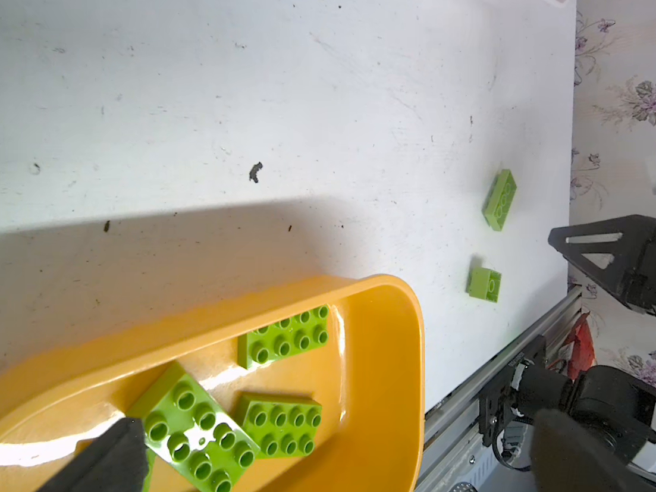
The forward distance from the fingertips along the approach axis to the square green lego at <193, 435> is sixty-six millimetres.
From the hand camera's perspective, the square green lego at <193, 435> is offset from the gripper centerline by ninety-three millimetres down.
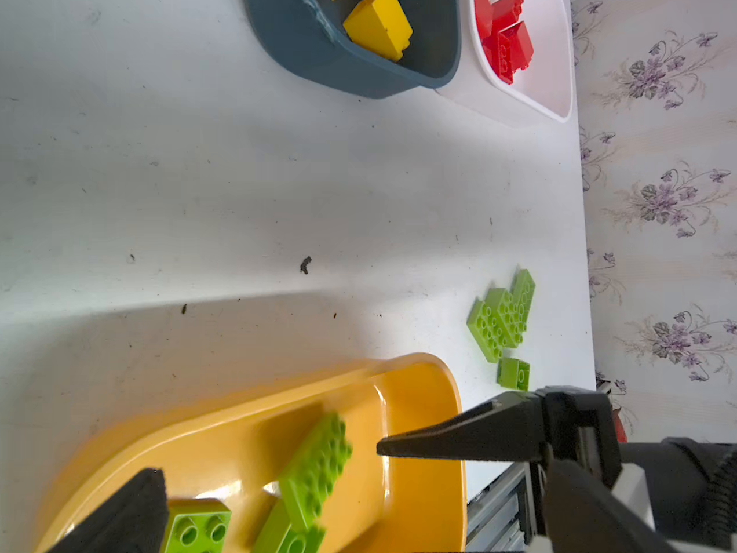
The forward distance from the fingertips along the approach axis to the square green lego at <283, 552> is sixty-nine millimetres.
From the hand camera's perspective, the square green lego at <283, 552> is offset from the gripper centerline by one hundred fifty-four millimetres down.
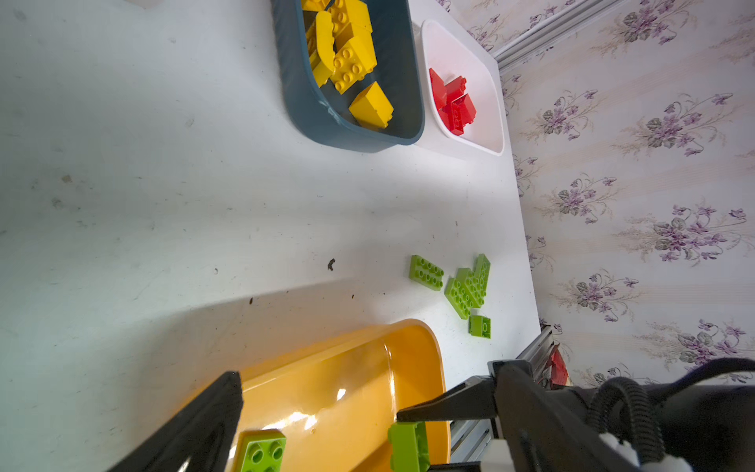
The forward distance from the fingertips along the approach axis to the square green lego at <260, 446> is forty-eight millimetres.
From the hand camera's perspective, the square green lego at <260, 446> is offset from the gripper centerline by one hundred thirty-nine millimetres down.
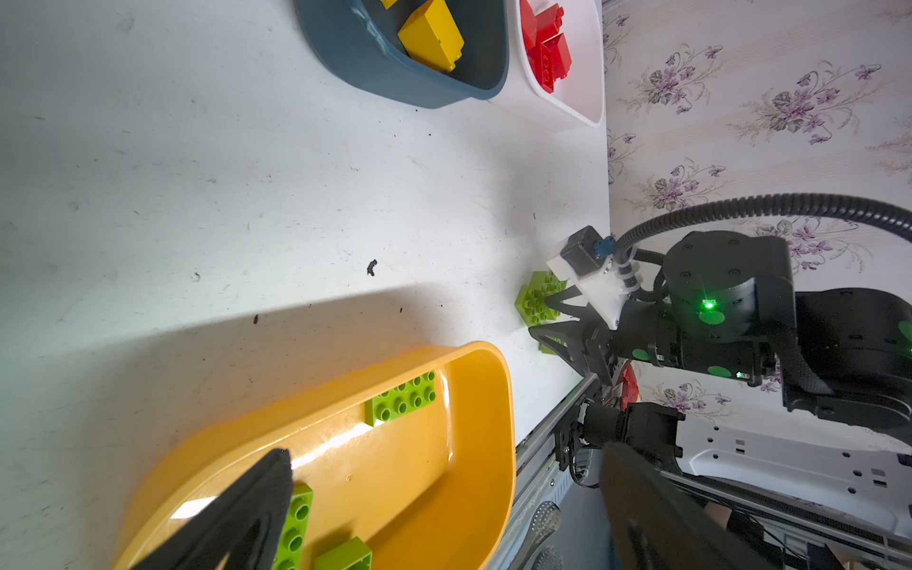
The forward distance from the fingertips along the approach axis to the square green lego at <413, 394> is one hundred twenty-nine millimetres.
